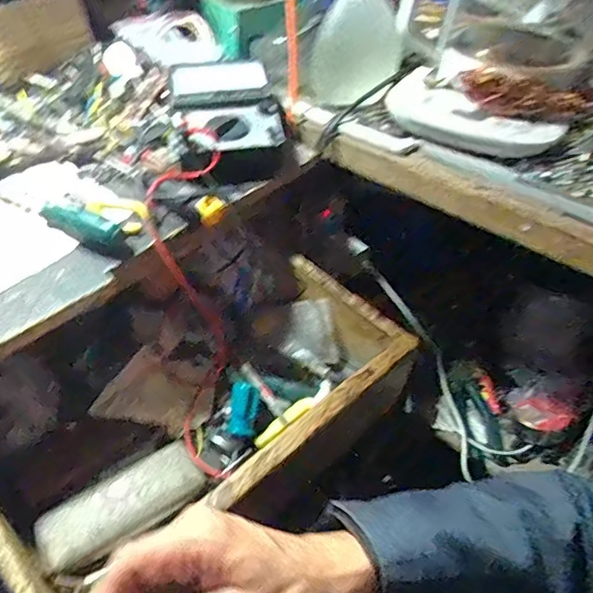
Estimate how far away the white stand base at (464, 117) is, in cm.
52.9
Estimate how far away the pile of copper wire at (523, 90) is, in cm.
50.6
